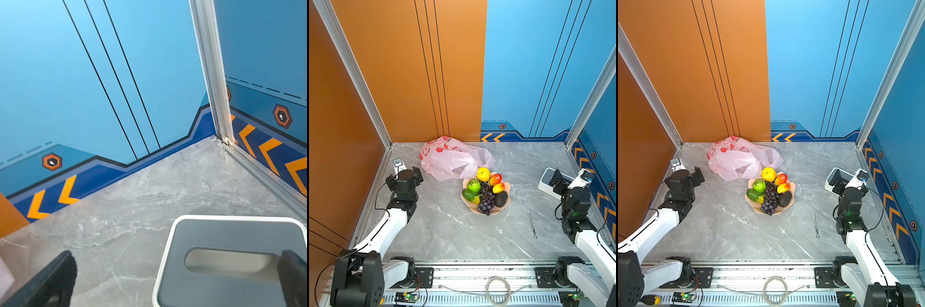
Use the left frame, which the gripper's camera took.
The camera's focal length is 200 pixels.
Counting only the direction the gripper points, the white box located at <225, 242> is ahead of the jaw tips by 0.121m.
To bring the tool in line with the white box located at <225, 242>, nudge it right.
